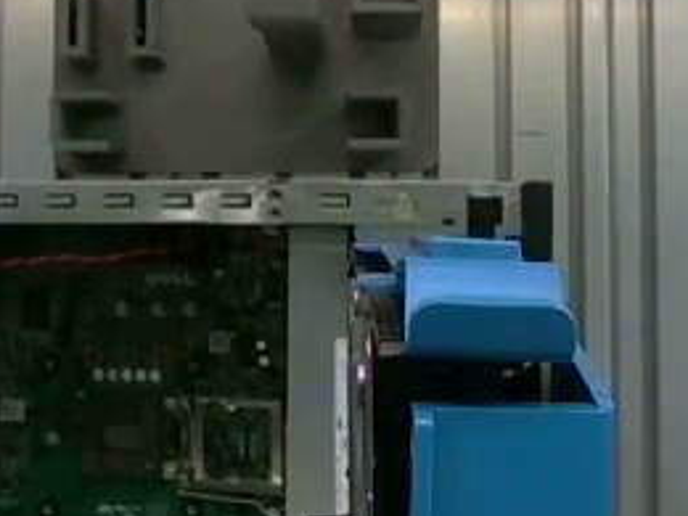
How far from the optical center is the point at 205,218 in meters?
0.402

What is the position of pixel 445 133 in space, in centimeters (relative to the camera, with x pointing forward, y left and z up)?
(57.2, -5.6, 6.9)

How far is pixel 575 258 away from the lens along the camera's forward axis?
22.64 inches

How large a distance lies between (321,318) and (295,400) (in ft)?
0.110

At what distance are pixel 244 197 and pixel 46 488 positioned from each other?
0.244 m

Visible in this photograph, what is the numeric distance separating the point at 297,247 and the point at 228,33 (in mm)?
193

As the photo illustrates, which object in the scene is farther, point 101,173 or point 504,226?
point 101,173

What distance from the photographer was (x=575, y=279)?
0.577 m

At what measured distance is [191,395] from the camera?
1.828ft

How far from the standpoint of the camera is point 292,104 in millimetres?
564

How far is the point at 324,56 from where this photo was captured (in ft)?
1.846

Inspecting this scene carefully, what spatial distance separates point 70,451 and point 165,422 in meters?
0.052

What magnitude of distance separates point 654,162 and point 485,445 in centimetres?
49.9

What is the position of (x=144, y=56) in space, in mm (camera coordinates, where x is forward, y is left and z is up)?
(543, 104, 105)

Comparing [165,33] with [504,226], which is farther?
[165,33]

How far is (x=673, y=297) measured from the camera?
576 millimetres

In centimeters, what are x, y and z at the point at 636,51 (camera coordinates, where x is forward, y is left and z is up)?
(57.0, -16.2, 11.4)

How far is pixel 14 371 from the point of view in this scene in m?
0.560

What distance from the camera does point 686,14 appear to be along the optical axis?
56.9 cm

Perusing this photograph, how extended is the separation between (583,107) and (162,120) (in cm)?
23.0
